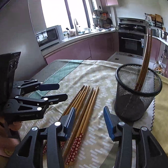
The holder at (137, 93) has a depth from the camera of 8.6 cm.
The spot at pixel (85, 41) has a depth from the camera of 105.3 cm.
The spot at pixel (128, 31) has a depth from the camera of 155.9 cm.
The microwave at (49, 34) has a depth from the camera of 78.1 cm.
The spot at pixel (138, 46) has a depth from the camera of 165.2 cm.
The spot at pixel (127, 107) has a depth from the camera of 12.2 cm.
